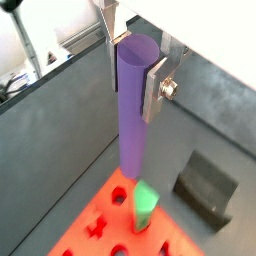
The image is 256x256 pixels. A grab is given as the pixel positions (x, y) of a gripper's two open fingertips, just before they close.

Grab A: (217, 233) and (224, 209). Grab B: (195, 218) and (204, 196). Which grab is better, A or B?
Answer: B

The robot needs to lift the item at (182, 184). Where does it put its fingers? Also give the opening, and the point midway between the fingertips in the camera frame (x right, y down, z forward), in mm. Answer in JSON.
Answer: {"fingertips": [[196, 187], [196, 222]], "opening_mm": 67, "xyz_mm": [171, 135, 374]}

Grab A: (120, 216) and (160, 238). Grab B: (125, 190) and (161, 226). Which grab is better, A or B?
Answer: B

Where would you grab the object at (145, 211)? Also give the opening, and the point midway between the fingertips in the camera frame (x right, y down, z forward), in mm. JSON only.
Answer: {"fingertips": [[127, 203], [162, 212]], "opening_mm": 64, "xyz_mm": [35, 106, 280]}

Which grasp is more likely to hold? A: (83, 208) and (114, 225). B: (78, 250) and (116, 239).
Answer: A

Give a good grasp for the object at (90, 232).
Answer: [[83, 237], [107, 213]]

